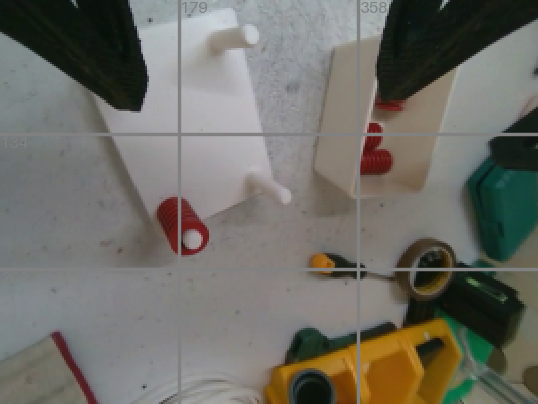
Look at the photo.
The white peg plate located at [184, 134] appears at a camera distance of 10.5 inches.
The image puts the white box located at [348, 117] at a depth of 11.9 inches.
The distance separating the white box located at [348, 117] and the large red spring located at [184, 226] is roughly 7.0 inches.
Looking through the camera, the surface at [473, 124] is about 18.9 inches away.
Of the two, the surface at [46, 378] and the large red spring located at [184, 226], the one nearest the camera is the large red spring located at [184, 226].
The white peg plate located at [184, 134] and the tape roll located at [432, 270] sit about 18.2 inches from each other.
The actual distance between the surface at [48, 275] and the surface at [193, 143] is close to 6.4 inches.
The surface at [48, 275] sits 10.5 inches from the camera.
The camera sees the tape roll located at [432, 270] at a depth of 21.1 inches.
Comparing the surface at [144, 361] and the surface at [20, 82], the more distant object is the surface at [144, 361].
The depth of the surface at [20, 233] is 9.7 inches.
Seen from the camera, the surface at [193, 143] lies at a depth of 10.8 inches.
